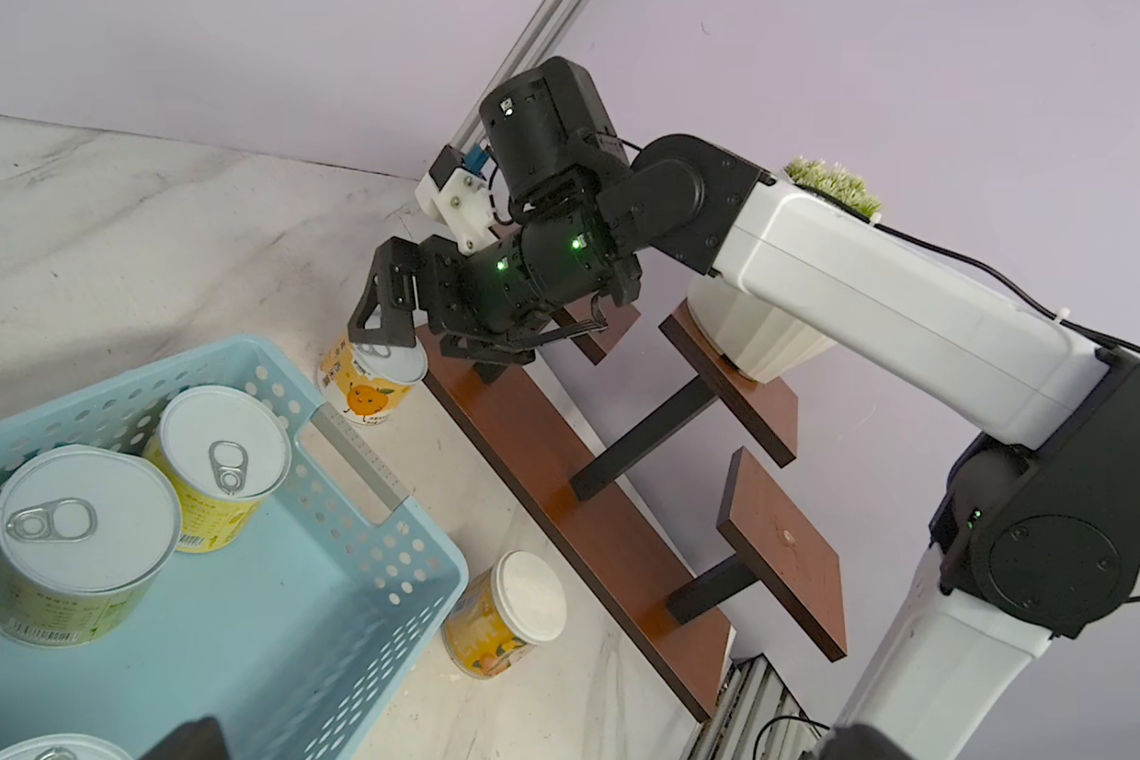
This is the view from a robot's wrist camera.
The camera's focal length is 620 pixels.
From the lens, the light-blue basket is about 38.5 centimeters away.
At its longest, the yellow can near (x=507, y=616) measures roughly 9.5 centimeters.
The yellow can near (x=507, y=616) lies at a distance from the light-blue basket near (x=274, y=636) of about 15.0 centimeters.
